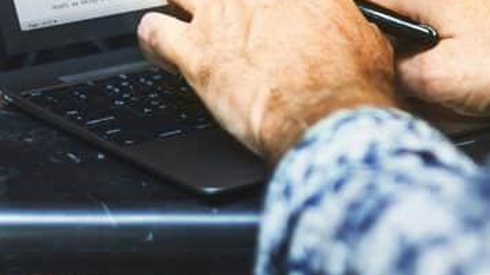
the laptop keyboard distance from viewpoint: 1.3 m.
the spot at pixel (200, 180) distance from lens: 1.2 m.
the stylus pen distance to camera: 1.3 m.
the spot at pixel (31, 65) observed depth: 1.3 m.
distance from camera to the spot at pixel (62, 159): 1.2 m.
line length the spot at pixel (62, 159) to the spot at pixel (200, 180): 0.1 m.
